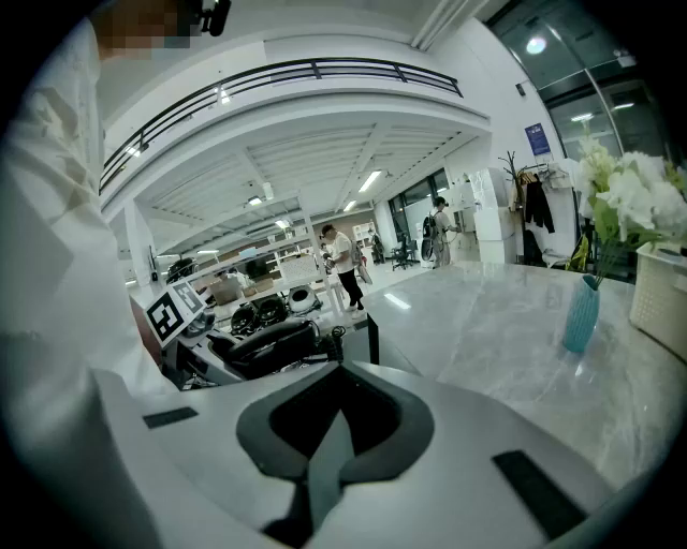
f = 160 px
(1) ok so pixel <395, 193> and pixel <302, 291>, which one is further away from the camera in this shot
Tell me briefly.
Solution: Between pixel <395, 193> and pixel <302, 291>, the greater distance from the camera belongs to pixel <395, 193>.
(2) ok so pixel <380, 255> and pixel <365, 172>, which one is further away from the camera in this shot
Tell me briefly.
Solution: Between pixel <380, 255> and pixel <365, 172>, the greater distance from the camera belongs to pixel <380, 255>.
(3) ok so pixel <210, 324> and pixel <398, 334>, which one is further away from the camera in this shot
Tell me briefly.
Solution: Between pixel <210, 324> and pixel <398, 334>, the greater distance from the camera belongs to pixel <398, 334>.
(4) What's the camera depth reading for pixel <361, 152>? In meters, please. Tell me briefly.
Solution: Pixel <361, 152> appears at a camera distance of 2.58 m.
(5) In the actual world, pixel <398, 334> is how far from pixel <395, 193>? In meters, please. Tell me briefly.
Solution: The actual distance between pixel <398, 334> and pixel <395, 193> is close to 4.77 m.
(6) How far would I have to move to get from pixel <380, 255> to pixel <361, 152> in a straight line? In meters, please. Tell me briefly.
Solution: The 3D distance between pixel <380, 255> and pixel <361, 152> comes to 2.76 m.
